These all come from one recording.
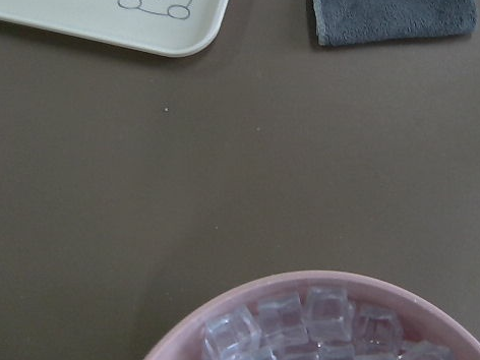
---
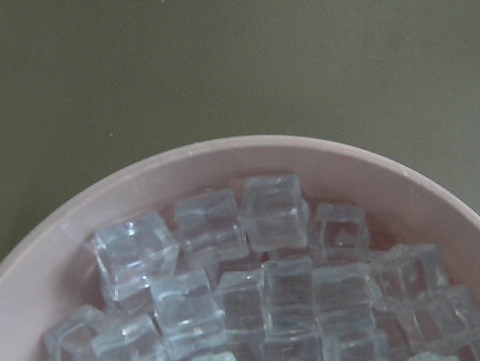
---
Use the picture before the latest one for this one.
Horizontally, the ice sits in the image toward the right.
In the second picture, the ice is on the left.
